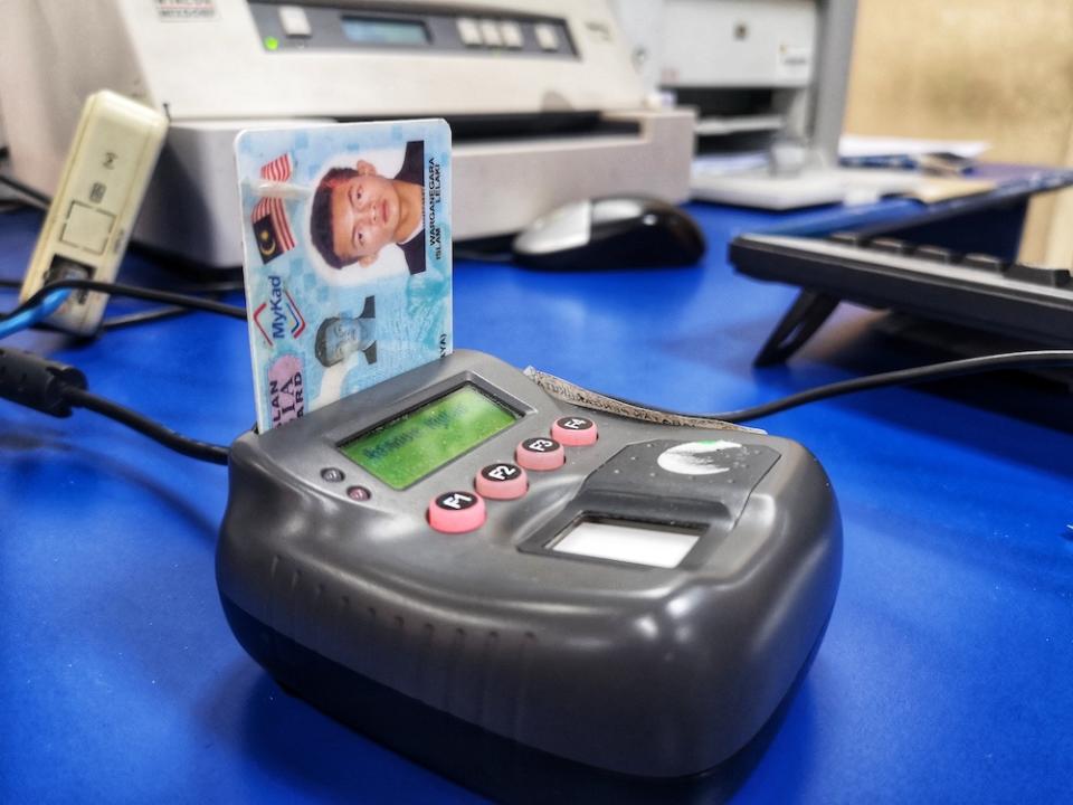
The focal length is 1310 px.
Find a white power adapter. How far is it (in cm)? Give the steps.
Location: (96, 204)
Edges: (58, 327), (130, 101)
Size in pixels = sqrt((130 - 58)^2 + (327 - 101)^2) = 237 px
Actual size ≈ 9.5 cm
Distance from the camera = focal length * actual size / size in pixels = 1310 * 9.5 / 237 = 52.5 cm
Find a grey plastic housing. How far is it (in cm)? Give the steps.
Location: (534, 597)
Edges: (221, 530), (825, 624)
Size in pixels = sqrt((825 - 221)^2 + (624 - 530)^2) = 611 px
Actual size ≈ 13.2 cm
Distance from the camera = focal length * actual size / size in pixels = 1310 * 13.2 / 611 = 28.3 cm
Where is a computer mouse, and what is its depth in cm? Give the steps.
Location: (611, 236)
Edges: (515, 240), (701, 234)
Size in pixels = sqrt((701 - 515)^2 + (240 - 234)^2) = 186 px
Actual size ≈ 9.6 cm
Distance from the camera = focal length * actual size / size in pixels = 1310 * 9.6 / 186 = 67.6 cm
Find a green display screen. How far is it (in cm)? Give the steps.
Location: (428, 435)
Edges: (354, 462), (504, 406)
Size in pixels = sqrt((504 - 354)^2 + (462 - 406)^2) = 160 px
Actual size ≈ 4.1 cm
Distance from the camera = focal length * actual size / size in pixels = 1310 * 4.1 / 160 = 33.6 cm
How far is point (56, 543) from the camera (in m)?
0.368
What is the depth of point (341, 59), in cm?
62.7
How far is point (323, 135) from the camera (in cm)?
32.2
